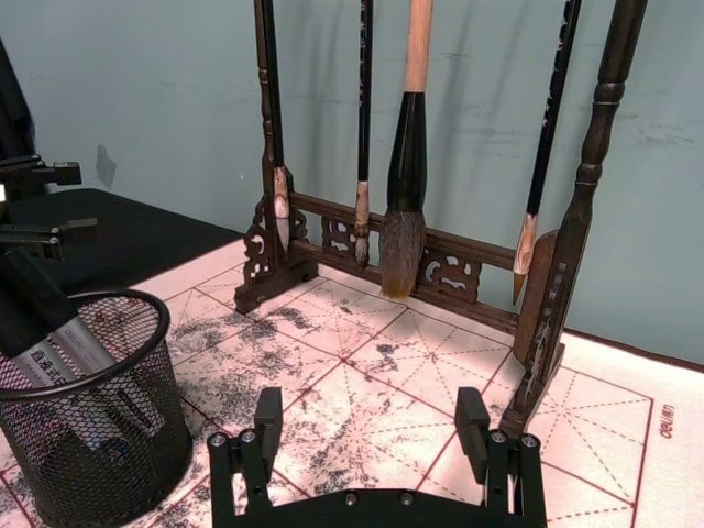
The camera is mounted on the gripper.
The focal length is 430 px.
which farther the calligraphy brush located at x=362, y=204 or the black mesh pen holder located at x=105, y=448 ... The calligraphy brush
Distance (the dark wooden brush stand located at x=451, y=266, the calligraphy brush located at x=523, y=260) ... 6 cm
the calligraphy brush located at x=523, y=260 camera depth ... 26 cm
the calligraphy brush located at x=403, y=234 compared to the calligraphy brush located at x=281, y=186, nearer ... The calligraphy brush located at x=403, y=234
